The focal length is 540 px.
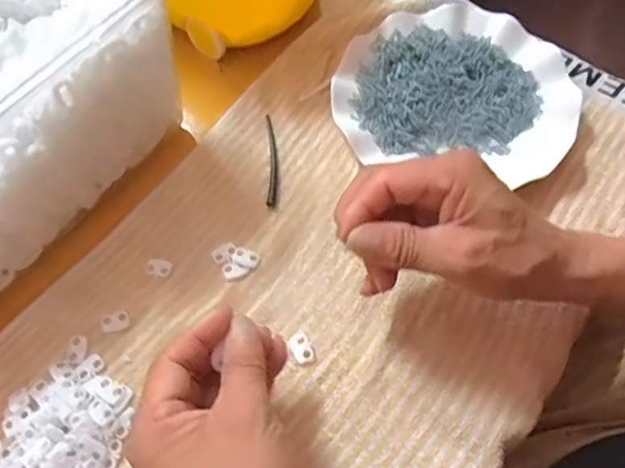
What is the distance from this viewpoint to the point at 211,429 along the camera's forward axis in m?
0.250

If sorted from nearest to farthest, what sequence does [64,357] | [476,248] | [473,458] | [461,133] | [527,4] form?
[476,248], [473,458], [64,357], [461,133], [527,4]

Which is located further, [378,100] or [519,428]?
[378,100]

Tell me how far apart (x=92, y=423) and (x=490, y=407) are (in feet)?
0.797

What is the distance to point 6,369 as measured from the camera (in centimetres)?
35.7

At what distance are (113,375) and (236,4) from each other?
0.287m

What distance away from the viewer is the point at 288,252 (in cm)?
38.8

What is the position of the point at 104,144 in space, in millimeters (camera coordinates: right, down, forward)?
(-145, -62, 376)

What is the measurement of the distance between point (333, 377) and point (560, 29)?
1.193 metres

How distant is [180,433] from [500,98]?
33.9cm

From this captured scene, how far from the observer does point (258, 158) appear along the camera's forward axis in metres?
0.423

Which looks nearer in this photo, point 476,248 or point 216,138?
point 476,248

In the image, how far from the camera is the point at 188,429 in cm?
25.2

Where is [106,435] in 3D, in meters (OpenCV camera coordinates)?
(-0.125, 0.122, 0.329)

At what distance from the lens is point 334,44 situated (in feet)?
1.576

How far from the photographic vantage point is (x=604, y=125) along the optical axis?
0.419 metres

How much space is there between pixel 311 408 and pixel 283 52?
0.316 m

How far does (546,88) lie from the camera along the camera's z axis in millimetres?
422

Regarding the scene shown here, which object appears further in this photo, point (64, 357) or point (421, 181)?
point (64, 357)

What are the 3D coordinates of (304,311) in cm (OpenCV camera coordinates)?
(-0.6, 5.3, 36.6)

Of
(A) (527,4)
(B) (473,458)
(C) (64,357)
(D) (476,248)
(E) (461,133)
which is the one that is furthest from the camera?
(A) (527,4)

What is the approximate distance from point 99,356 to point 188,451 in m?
0.141

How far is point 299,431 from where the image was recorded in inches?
13.00
